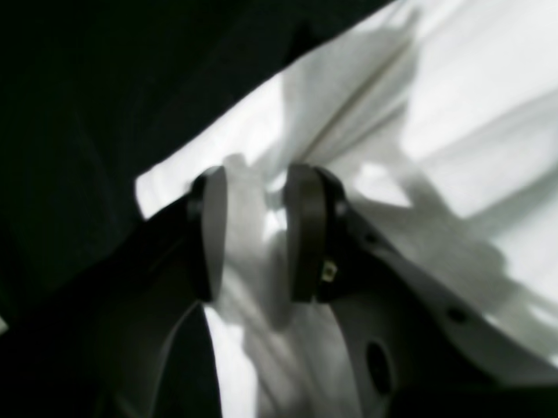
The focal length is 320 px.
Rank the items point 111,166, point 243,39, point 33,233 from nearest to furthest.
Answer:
point 243,39
point 111,166
point 33,233

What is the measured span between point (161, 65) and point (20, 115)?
128mm

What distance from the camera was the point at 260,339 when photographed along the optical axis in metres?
0.14

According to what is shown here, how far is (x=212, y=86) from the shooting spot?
117 mm

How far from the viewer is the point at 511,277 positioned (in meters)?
0.09

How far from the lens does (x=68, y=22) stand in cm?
14.6

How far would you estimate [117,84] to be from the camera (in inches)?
5.50

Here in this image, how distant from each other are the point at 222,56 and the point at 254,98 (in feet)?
0.06

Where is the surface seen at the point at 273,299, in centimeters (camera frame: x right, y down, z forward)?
(-0.2, 3.7, 12.9)

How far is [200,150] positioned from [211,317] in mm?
77

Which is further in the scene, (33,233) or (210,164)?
(33,233)

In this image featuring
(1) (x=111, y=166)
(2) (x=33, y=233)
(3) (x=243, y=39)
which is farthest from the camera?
(2) (x=33, y=233)

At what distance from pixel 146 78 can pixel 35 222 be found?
0.15 m

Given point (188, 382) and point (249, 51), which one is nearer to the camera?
point (249, 51)

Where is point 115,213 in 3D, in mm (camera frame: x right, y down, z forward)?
(-88, 2, 166)

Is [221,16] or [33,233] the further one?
[33,233]

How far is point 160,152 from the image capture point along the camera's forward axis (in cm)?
13.9

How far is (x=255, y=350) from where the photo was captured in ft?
0.45

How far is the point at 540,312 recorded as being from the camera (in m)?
0.09

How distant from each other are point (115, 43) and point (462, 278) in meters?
0.16

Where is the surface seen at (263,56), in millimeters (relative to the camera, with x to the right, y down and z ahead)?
(-5, -51, 105)

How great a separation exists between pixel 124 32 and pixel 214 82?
0.05m

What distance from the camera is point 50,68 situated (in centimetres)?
16.2
